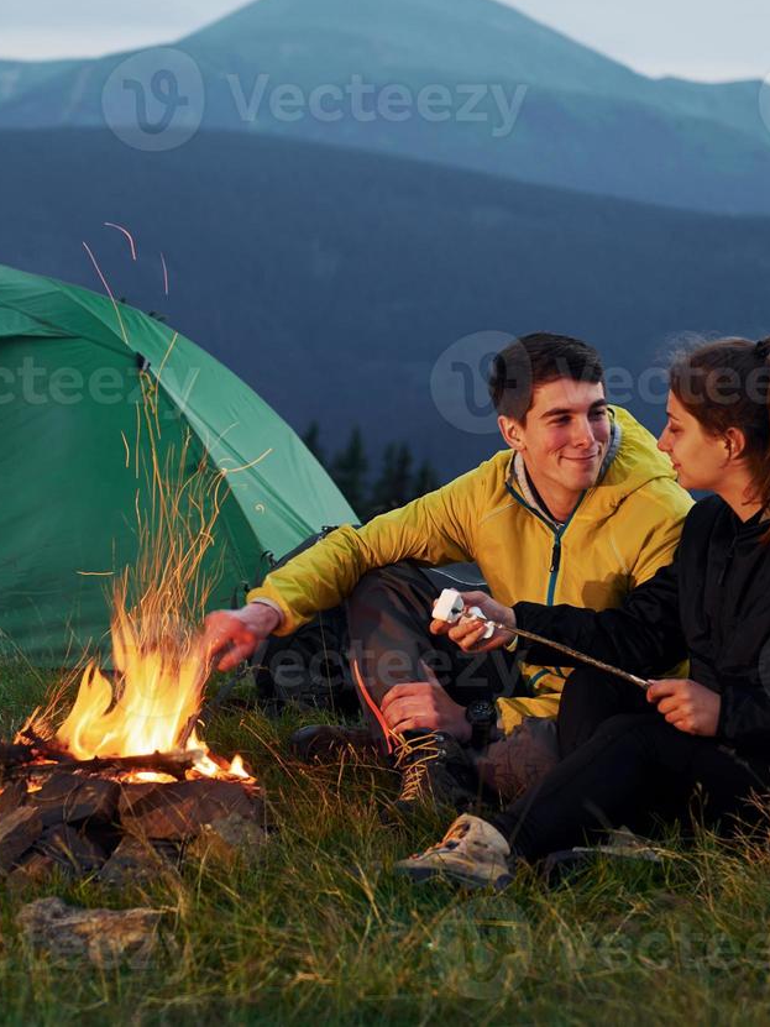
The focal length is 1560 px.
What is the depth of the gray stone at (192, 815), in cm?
387.7
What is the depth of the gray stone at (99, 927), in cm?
328.3
